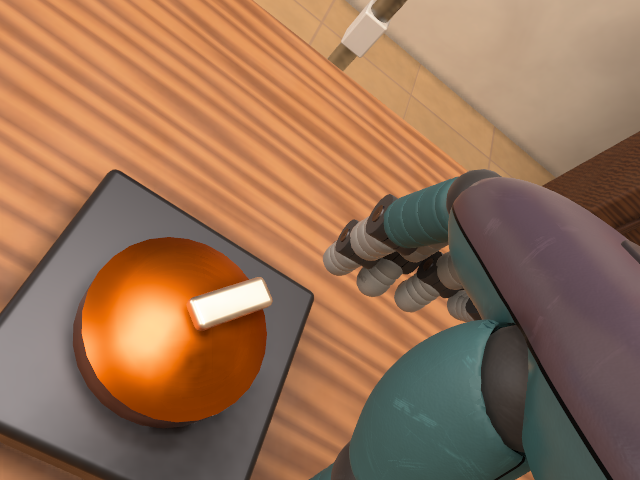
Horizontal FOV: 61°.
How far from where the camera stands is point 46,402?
0.233 metres

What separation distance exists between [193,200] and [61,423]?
15.9cm

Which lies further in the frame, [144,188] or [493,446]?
[144,188]

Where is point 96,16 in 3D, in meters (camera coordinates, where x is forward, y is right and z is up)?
(0.366, -0.150, 0.150)

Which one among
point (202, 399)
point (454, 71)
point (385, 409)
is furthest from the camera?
point (454, 71)

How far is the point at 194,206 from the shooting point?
347 millimetres

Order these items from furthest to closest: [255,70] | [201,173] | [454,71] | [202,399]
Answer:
[454,71]
[255,70]
[201,173]
[202,399]

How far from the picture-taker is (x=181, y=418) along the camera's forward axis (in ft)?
0.789

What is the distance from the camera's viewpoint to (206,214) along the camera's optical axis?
1.148 ft

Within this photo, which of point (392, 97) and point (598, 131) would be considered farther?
point (598, 131)

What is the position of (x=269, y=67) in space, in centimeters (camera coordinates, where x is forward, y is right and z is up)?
(43.8, -4.1, 13.9)

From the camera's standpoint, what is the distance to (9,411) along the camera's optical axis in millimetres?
224

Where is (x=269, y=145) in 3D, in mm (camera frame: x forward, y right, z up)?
(404, -37, 70)

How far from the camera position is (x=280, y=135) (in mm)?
414

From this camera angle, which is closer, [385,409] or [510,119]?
[385,409]

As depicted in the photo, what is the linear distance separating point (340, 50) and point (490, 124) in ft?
4.012

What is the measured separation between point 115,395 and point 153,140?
0.178m

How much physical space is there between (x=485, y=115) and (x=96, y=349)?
7.004 feet

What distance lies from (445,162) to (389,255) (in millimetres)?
328

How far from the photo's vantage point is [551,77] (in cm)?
195.8

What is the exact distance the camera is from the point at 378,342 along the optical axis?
38.5 cm

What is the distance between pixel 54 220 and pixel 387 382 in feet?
0.813

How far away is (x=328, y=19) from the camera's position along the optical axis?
73.14 inches
